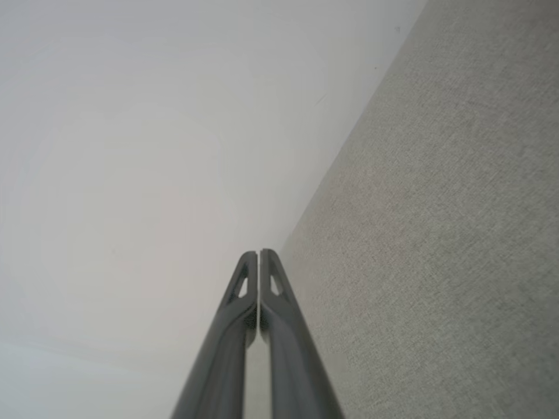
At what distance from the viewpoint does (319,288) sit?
32.3 centimetres

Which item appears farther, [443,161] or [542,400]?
[443,161]

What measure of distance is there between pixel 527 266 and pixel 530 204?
0.106 ft

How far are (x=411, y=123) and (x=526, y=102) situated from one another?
9.9 centimetres

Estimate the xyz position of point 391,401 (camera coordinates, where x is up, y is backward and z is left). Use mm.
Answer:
(-128, -197, -75)

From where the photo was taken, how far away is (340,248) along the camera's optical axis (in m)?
0.31

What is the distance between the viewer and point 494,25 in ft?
0.71

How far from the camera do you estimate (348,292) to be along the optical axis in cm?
27.3

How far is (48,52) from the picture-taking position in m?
0.38

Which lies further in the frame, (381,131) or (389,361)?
(381,131)

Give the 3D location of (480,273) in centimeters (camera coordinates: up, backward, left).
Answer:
(-3.6, -17.0, -11.2)

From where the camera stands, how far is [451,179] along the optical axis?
0.21 meters

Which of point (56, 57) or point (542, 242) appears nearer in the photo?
point (542, 242)

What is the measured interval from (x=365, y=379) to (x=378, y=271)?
0.08 metres

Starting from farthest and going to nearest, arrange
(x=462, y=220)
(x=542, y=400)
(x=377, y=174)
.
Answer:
(x=377, y=174), (x=462, y=220), (x=542, y=400)

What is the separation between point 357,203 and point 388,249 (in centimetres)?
7.9

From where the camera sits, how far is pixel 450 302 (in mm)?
181

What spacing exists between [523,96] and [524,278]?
0.11 meters

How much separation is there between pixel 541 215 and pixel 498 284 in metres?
0.04

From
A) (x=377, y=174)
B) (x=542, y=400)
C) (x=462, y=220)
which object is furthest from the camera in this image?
(x=377, y=174)

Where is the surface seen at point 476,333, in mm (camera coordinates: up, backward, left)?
(-67, -163, -106)

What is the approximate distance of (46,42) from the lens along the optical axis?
0.38 m

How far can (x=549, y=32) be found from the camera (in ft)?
0.57
